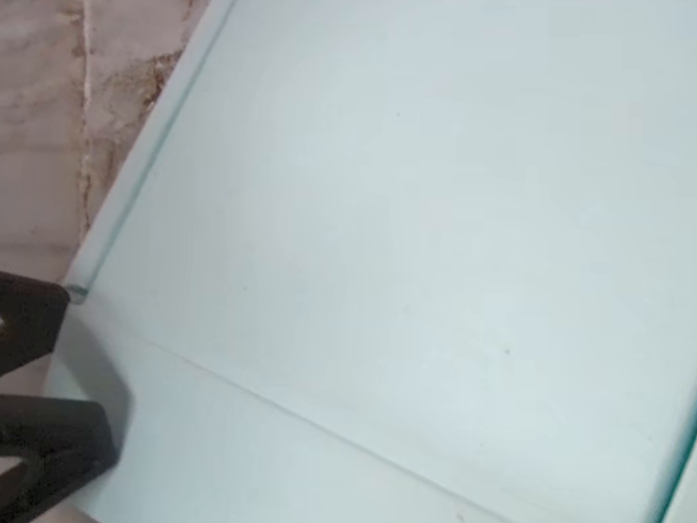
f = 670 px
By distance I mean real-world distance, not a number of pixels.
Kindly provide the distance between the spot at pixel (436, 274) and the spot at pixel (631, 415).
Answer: That's roughly 4.6cm.
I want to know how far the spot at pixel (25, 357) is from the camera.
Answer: 21.5cm.
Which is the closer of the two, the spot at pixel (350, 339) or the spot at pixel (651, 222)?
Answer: It's the spot at pixel (651, 222).
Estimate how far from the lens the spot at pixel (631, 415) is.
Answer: Close to 10.0cm.
